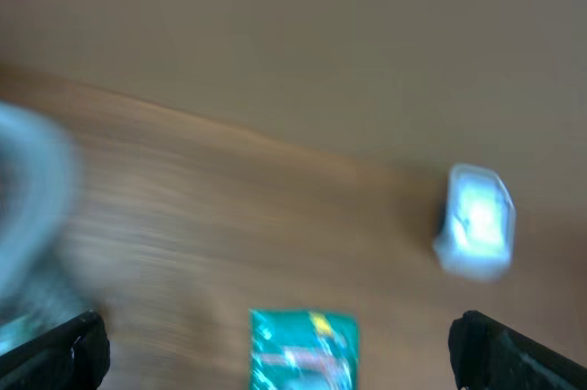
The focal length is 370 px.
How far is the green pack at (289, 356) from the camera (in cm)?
47.1
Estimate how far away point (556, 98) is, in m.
0.469
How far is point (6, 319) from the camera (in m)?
0.397
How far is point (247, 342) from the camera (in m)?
0.461
